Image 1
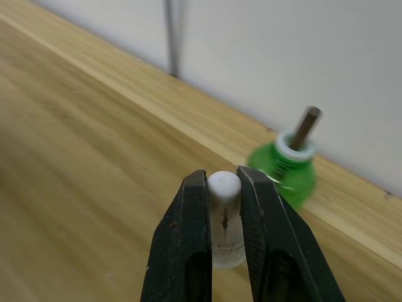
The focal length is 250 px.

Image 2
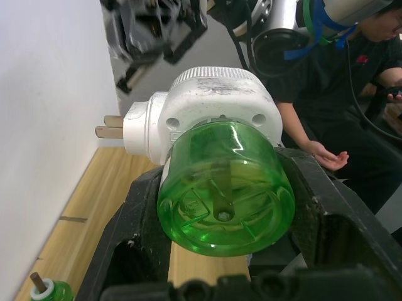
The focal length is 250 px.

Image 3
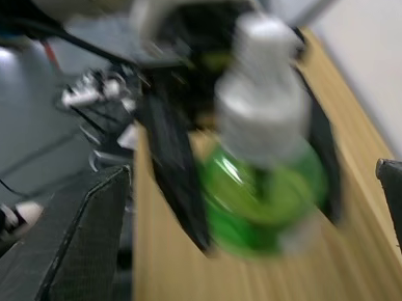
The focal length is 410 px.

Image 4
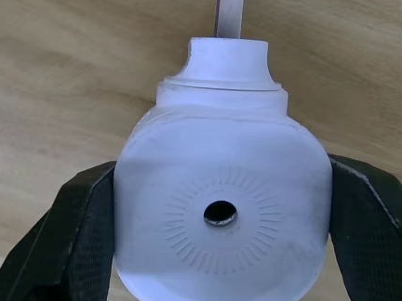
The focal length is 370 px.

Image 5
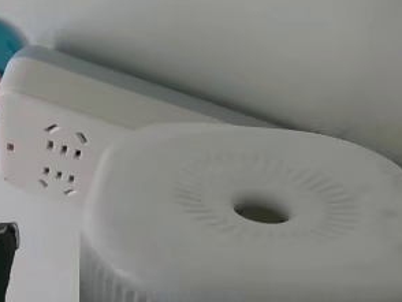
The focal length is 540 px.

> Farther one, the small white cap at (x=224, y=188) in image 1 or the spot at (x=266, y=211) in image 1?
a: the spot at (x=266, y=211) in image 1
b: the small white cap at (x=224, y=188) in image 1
b
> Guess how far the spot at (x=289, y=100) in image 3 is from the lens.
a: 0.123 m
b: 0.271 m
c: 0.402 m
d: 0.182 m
a
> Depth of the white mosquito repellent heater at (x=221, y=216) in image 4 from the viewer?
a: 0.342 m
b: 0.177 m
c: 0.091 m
c
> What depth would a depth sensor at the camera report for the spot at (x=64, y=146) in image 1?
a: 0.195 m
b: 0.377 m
a
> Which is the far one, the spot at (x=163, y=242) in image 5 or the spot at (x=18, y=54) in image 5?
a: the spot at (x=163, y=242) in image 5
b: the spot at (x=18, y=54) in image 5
b
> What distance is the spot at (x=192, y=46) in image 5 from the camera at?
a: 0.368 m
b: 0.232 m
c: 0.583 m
b
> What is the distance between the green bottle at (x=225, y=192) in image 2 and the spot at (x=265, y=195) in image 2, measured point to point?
0.012 m.
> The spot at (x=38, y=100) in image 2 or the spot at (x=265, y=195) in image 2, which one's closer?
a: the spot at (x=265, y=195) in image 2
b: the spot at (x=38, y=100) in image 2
a
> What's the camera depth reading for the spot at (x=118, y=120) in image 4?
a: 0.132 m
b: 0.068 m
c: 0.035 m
a
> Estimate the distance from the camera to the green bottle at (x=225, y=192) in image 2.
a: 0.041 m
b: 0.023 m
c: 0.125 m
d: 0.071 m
d
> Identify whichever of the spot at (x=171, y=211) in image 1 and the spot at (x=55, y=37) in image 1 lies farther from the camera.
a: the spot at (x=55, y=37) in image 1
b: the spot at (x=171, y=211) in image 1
a
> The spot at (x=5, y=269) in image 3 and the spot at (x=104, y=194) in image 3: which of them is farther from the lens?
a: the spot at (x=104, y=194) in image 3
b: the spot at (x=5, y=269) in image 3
a
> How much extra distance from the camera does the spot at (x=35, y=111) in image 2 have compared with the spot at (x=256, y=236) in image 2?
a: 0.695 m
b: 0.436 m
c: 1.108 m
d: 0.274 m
d
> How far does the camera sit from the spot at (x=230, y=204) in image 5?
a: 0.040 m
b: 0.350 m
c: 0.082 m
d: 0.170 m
c
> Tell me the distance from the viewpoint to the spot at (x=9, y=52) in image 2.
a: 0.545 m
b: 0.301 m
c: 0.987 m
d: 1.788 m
b
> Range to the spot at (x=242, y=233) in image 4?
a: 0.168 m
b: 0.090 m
b
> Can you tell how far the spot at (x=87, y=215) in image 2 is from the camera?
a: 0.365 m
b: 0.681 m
a
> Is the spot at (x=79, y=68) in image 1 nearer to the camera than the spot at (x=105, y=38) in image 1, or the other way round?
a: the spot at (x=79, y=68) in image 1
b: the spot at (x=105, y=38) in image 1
a
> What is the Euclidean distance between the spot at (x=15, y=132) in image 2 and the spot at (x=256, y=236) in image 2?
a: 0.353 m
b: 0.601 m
a
